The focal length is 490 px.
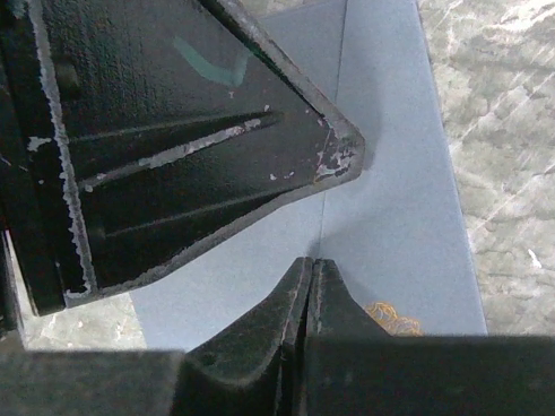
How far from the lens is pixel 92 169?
0.089 m

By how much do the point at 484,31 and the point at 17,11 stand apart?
4.56 inches

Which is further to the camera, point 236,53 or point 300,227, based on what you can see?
point 300,227

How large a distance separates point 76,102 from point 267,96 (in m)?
0.039

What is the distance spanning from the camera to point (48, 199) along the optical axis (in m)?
0.079

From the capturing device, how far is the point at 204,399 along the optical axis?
0.043m

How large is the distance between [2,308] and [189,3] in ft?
0.190

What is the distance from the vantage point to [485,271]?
0.144m

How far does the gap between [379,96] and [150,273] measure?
83mm

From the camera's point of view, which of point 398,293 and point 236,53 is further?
point 398,293

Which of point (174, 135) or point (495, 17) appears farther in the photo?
point (495, 17)

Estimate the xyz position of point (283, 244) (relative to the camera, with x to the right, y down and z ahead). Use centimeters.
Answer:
(0.2, 1.2, 15.6)

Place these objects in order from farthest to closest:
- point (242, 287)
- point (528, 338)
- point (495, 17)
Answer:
1. point (242, 287)
2. point (495, 17)
3. point (528, 338)

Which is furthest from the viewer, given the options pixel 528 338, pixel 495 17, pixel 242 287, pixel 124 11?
pixel 242 287

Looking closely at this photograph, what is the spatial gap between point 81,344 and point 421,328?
0.116 meters

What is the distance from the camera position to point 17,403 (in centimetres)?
3.4

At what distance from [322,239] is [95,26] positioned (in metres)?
0.091

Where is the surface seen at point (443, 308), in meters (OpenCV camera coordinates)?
(0.052, 0.031, 0.148)

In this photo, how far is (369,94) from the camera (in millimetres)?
142

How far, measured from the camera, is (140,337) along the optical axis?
172mm

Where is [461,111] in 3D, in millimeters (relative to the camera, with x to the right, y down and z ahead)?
(54, -28, 138)

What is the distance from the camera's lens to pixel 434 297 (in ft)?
0.487

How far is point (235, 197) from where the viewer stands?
114mm
